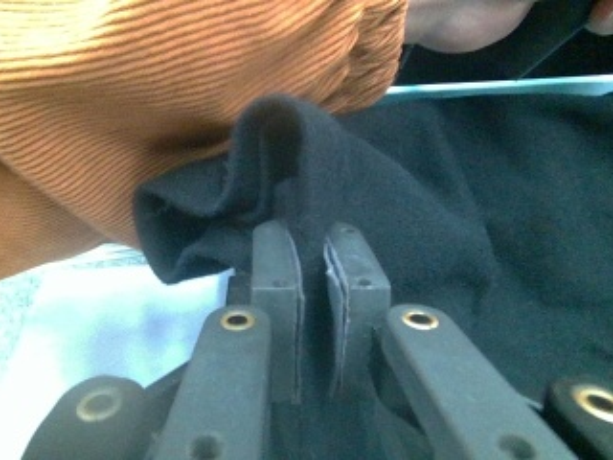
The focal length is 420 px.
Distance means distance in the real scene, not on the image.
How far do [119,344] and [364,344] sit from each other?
16.0cm

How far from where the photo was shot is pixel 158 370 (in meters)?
0.190

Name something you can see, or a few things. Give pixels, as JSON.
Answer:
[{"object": "cloth", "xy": [320, 163]}]

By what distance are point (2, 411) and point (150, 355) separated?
2.65 inches

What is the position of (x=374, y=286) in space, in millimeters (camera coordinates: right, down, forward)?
(12, 11, 79)

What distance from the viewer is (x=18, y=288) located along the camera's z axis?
1.040 meters

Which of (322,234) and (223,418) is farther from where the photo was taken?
(322,234)

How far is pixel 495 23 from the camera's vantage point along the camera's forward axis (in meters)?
0.164

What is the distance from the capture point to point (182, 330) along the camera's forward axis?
0.205m

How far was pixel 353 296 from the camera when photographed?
7.9 cm

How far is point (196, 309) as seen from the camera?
0.702 feet

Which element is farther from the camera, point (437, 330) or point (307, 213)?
point (307, 213)

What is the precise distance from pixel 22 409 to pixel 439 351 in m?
0.193

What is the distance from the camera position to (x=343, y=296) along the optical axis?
8.2 cm

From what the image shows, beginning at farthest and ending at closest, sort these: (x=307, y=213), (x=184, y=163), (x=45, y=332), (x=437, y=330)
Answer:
(x=45, y=332)
(x=184, y=163)
(x=307, y=213)
(x=437, y=330)

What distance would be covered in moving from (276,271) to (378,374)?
0.027 m

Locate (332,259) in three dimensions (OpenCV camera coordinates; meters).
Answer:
(0.005, 0.007, 0.094)

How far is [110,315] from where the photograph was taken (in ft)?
0.684
